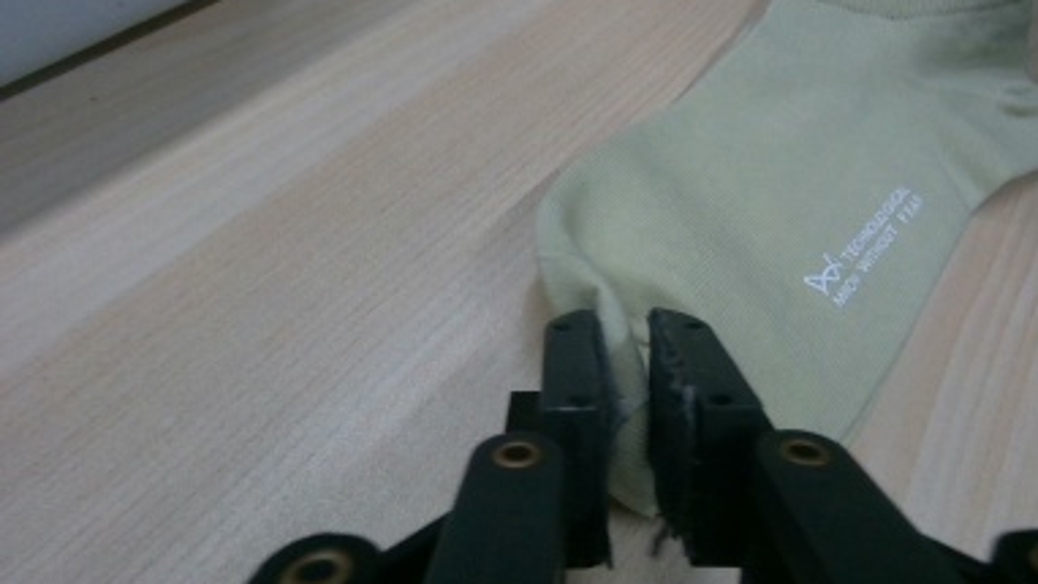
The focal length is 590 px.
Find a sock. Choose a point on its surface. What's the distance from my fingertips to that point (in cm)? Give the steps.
Where the fingertips would meet: pixel (626, 357), depth ≈ 11.4 cm
Sock: pixel (762, 215), depth ≈ 12.8 cm
Ahead = object depth - fingertip depth = 12.8 - 11.4 = 1.4 cm
Right of the fingertips ≈ 3.1 cm
Down from the fingertips ≈ -3.0 cm
Total distance = √(ahead² + right² + down²) = √(1.4² + 3.1² + (-3.0)²) = 4.5 cm
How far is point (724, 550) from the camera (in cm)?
7.5
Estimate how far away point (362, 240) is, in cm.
12.3
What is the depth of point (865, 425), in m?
0.118
